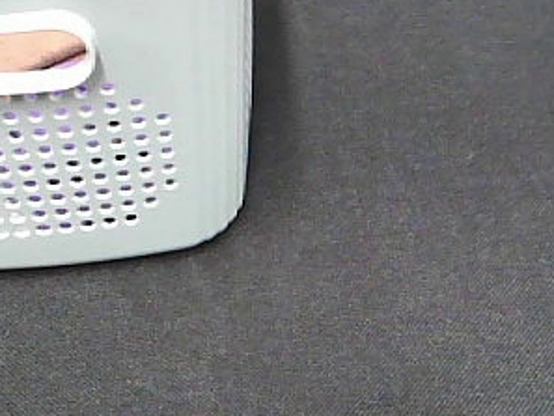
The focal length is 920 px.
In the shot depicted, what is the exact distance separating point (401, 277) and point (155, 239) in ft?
0.385

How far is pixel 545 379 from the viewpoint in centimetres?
39.8

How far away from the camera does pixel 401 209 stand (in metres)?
0.464

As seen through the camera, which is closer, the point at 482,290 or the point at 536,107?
the point at 482,290

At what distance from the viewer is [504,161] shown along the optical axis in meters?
0.486

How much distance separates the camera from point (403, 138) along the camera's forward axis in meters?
0.497

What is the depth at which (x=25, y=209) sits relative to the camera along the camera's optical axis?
403mm

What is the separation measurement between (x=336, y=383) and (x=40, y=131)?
16.3cm

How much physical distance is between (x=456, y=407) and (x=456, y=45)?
24.2 centimetres

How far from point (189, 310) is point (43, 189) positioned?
8.7cm

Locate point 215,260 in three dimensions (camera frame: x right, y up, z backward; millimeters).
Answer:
(-30, -25, -443)

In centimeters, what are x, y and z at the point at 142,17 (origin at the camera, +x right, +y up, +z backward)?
(-4.8, 6.8, -33.4)

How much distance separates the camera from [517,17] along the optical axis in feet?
1.857

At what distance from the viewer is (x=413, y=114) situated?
1.674ft

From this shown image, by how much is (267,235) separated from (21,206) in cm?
12.0

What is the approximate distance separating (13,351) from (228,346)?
0.097m

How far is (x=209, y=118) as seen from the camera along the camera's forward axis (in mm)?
384

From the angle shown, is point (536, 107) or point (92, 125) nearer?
point (92, 125)

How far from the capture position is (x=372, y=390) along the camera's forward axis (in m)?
0.394

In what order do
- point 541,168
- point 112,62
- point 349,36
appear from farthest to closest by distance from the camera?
point 349,36
point 541,168
point 112,62

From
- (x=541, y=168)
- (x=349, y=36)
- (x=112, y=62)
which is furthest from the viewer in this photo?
(x=349, y=36)

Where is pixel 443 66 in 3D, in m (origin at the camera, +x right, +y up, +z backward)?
(0.095, 0.081, -0.537)

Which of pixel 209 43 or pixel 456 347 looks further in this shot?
pixel 456 347
